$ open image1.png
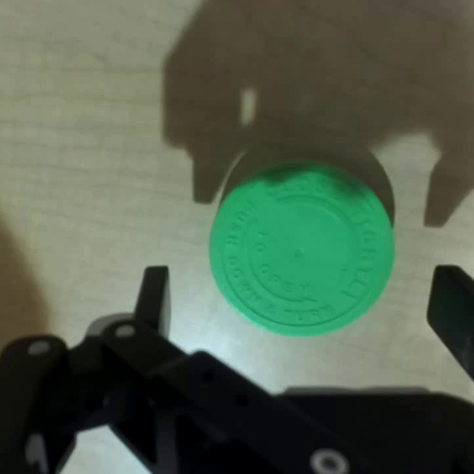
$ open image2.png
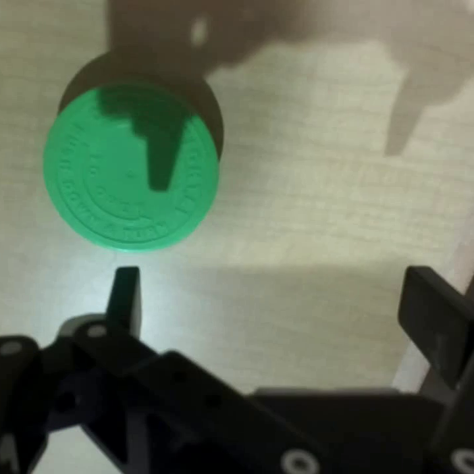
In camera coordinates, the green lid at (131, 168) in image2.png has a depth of 19.4 cm.
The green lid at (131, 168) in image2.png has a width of 7.0 cm.
